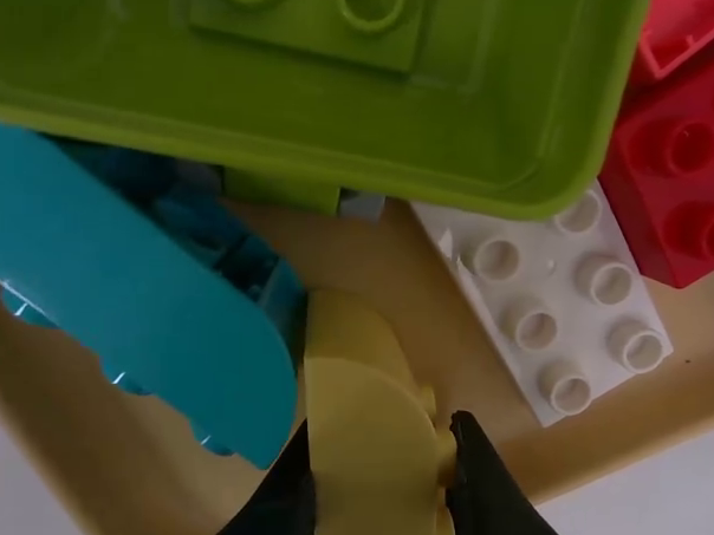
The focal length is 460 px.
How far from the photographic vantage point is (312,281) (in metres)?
0.09

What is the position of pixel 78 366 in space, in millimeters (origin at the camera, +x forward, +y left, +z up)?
(95, 57, -20)

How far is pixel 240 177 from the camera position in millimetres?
79

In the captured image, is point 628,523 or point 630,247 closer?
point 630,247

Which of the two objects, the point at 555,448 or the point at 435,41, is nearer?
the point at 435,41

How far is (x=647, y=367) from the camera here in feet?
0.30

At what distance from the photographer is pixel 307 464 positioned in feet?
0.23

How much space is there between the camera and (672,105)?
0.07 m

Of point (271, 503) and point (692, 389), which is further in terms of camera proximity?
point (692, 389)

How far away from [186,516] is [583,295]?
98mm

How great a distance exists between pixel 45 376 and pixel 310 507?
2.50 inches

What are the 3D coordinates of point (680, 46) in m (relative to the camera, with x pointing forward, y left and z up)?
(0.075, -0.054, 0.037)

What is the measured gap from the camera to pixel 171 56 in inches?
2.54

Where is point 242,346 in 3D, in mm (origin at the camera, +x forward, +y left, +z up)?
(61, 15, -11)

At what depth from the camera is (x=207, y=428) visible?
64 mm

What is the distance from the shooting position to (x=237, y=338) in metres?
0.06

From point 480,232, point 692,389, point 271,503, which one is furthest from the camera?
point 692,389

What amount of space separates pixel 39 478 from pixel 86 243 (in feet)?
0.26

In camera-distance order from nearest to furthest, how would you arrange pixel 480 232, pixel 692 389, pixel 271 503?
pixel 271 503
pixel 480 232
pixel 692 389

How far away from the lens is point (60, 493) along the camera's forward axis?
9.5 cm

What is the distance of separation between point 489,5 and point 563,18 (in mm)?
23

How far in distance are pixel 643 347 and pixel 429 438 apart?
0.06 metres
